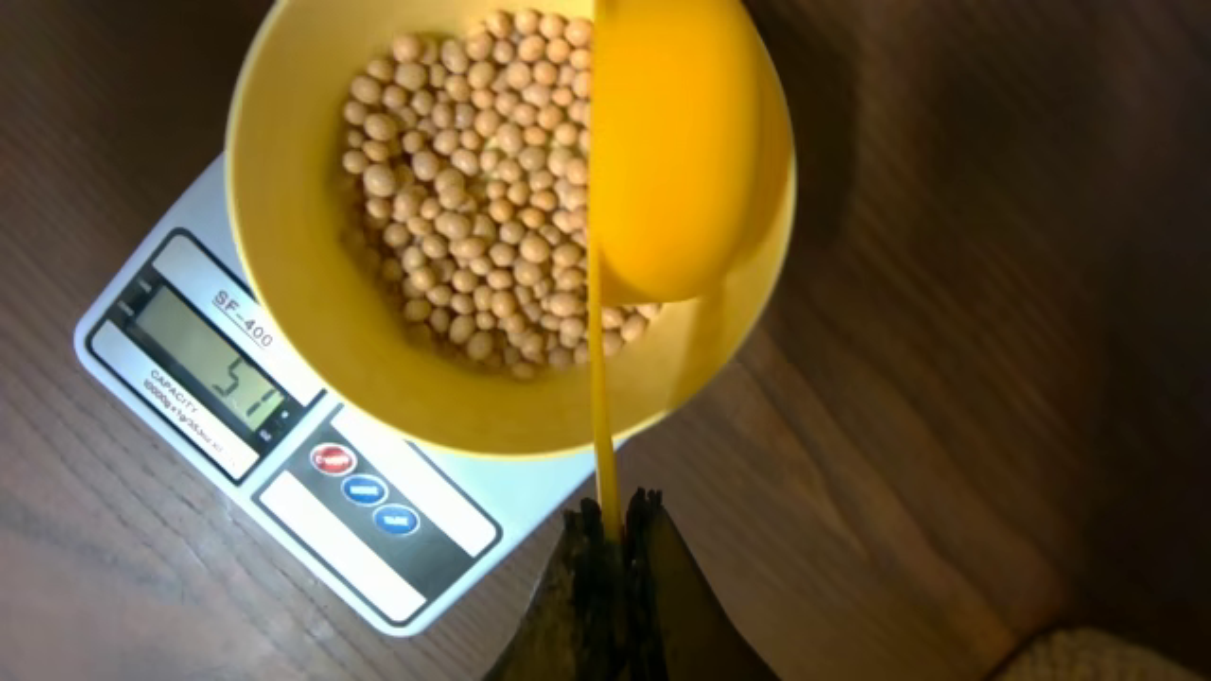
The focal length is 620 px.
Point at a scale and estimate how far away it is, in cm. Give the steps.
Pixel: (398, 517)
Opposite edges: (131, 257), (504, 555)
Span in pixels = √((504 - 131)² + (555 - 257)²) = 477 px
Physical span ≈ 15.1 cm
Depth = focal length × physical span / span in pixels = 620 × 15.1 / 477 = 19.6 cm
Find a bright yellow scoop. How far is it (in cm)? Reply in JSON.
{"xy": [674, 46], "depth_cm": 10.5}
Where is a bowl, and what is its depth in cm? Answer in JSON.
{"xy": [468, 413], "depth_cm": 14.8}
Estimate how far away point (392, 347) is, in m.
0.152
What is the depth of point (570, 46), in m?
0.157
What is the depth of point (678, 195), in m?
0.108
